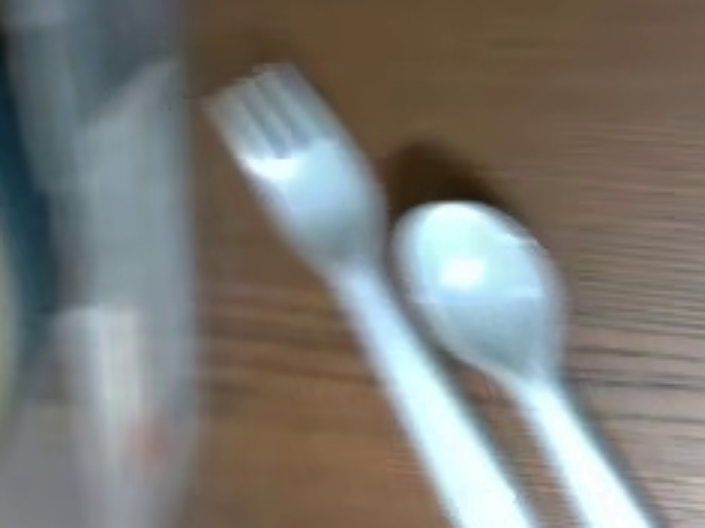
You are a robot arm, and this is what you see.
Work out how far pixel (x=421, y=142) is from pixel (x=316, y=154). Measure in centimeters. 2.7
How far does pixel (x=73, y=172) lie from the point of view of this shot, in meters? 0.166
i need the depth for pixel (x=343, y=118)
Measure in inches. 9.9
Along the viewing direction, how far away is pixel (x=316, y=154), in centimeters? 25.2
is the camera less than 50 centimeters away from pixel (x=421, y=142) Yes.
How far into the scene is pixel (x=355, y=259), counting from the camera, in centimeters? 25.9
